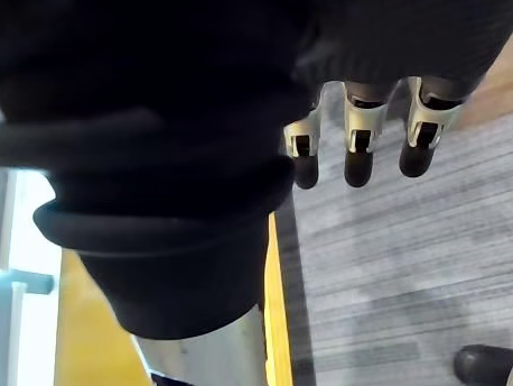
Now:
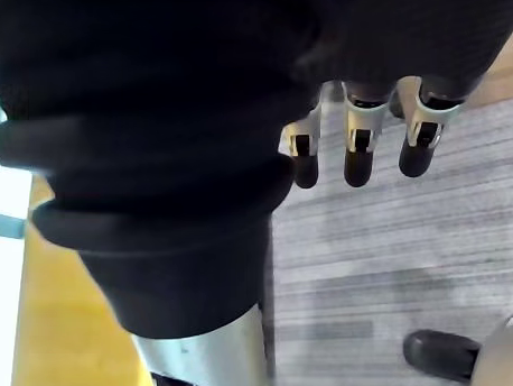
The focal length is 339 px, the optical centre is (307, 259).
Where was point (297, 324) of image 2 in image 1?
[336, 353]
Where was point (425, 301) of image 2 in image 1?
[470, 315]
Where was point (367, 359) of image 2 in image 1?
[417, 382]
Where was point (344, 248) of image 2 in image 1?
[377, 269]
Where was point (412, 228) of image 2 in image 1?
[446, 242]
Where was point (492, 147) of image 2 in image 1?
out of view
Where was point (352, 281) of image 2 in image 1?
[389, 301]
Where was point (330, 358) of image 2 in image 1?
[377, 385]
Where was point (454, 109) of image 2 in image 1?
on the gripper
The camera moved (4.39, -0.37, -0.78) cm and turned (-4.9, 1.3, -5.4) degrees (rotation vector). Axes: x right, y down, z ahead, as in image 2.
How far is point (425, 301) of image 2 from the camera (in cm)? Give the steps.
Same point in image 1: (470, 315)
Lens distortion: small
Without the rotation = (470, 315) rotated by (4.9, -1.3, 5.4) degrees = (454, 300)
Disparity in x = 454 - 425 = 29 px
Pixels from centre = 454 - 307 = 147 px
Depth = (focal length × move right - pixels from centre × move ahead) / disparity = (339 × 4.39 - 147 × (-0.78)) / 29 = (1488.21 - (-114.66)) / 29 = 1602.87 / 29 = 55.3 cm
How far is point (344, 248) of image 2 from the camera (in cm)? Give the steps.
Same point in image 1: (377, 269)
Lens distortion: small
Without the rotation = (377, 269) rotated by (4.9, -1.3, 5.4) degrees = (369, 246)
Disparity in x = 369 - 344 = 25 px
Pixels from centre = 369 - 307 = 62 px
Depth = (focal length × move right - pixels from centre × move ahead) / disparity = (339 × 4.39 - 62 × (-0.78)) / 25 = (1488.21 - (-48.36)) / 25 = 1536.57 / 25 = 61.5 cm
